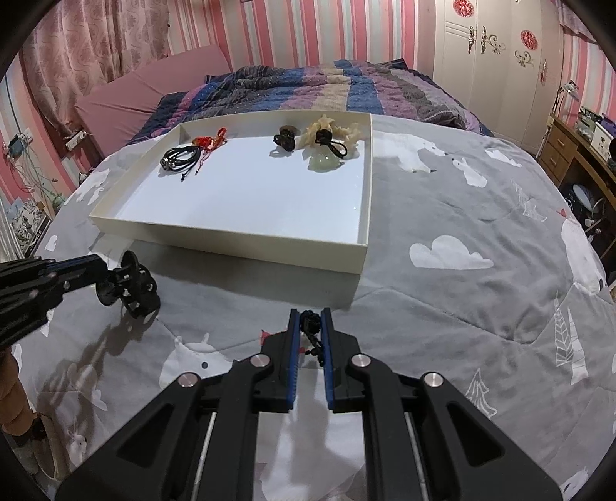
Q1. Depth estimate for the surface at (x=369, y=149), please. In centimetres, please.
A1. I'd say 25.7 cm.

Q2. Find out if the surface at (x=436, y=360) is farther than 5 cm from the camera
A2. Yes

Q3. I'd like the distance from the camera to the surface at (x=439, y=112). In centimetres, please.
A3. It's about 77.0 cm away.

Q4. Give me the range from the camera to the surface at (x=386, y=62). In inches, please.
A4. Approximately 74.0 in.

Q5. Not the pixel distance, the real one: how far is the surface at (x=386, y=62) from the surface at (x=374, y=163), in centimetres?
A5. 268.6 cm

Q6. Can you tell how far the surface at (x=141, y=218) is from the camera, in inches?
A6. It's roughly 9.3 in from the lens.

